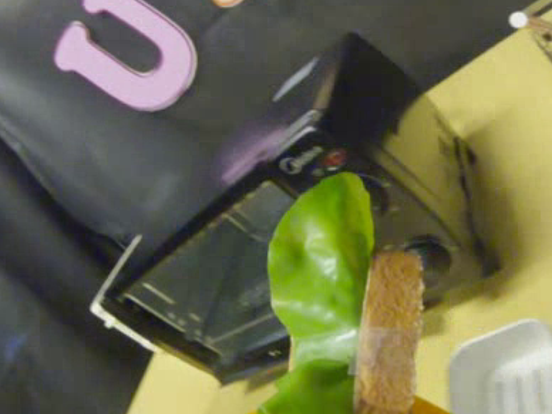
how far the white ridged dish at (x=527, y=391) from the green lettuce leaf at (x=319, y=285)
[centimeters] 19.4 centimeters
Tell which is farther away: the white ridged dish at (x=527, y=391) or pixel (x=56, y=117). pixel (x=56, y=117)
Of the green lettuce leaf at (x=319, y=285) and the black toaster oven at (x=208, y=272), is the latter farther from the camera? yes
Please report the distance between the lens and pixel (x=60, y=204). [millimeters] 1172 millimeters
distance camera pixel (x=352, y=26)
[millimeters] 693 millimeters
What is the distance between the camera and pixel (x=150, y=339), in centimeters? 46.0 centimeters
